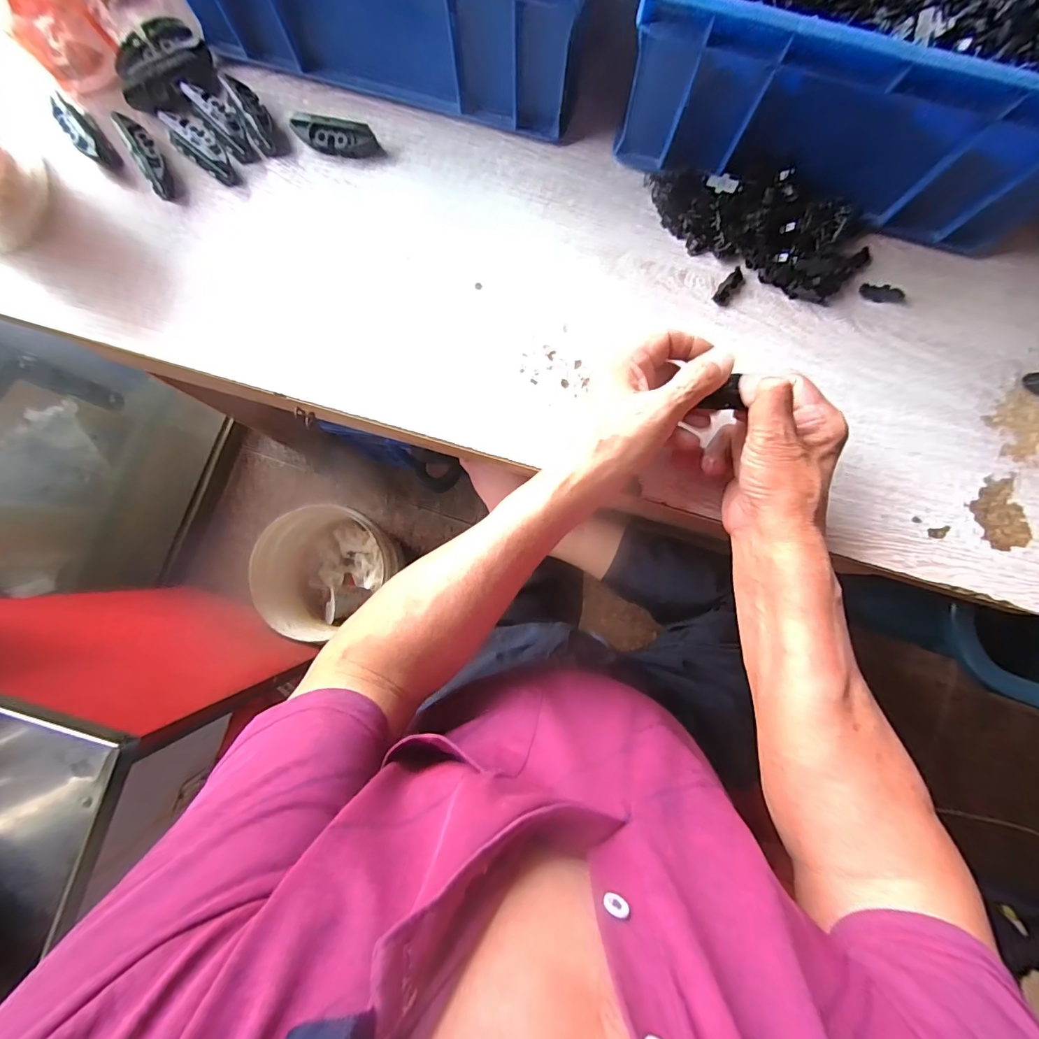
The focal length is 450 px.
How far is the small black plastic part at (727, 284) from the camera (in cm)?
38.3
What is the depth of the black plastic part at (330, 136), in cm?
38.1
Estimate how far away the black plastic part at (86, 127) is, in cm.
37.4
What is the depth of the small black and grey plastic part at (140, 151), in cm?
37.4
